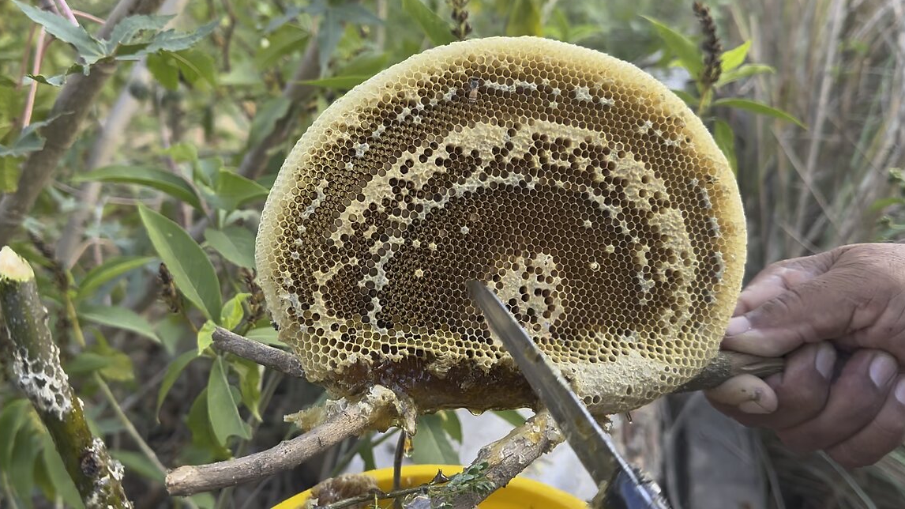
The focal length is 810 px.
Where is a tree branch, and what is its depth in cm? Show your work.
Location: (293, 448)
Edge pixels: (170, 493), (400, 401)
Size in the image = √((400 − 170)² + (493 − 401)²) = 248 px
Real size ≈ 9.4 cm
Depth = focal length × real size / size in the image = 810 × 9.4 / 248 = 30.7 cm
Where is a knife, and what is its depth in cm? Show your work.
Location: (569, 412)
Edge pixels: (470, 282), (642, 507)
Size in the image = √((642 − 470)² + (507 − 282)²) = 283 px
Real size ≈ 10.9 cm
Depth = focal length × real size / size in the image = 810 × 10.9 / 283 = 31.2 cm
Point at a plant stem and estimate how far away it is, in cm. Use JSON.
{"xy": [53, 386], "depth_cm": 31.2}
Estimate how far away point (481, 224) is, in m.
0.37
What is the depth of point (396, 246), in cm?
36.1
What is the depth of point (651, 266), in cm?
38.5
